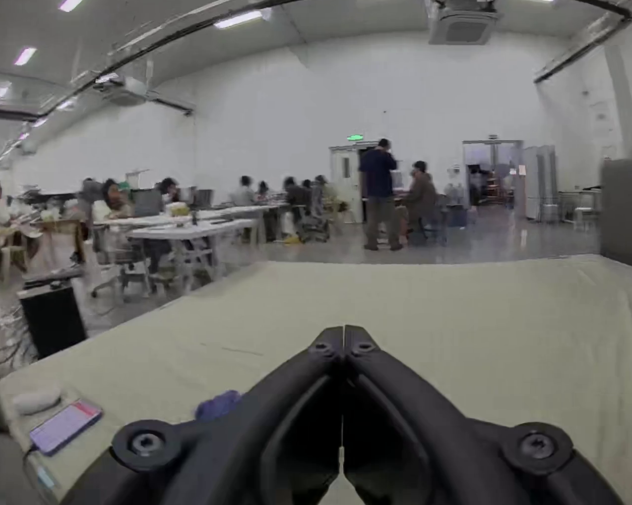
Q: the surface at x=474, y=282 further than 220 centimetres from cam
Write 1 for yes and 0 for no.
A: 0
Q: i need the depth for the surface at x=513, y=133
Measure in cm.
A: Depth: 560.7 centimetres.
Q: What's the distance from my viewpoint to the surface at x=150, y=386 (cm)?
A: The surface at x=150, y=386 sits about 51.6 centimetres away.
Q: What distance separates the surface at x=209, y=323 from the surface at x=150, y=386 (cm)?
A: I get 34.3 centimetres.
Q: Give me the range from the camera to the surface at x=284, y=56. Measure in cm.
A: Its depth is about 670.4 centimetres.
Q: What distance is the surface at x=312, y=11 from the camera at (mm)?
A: 4962 millimetres, roughly.
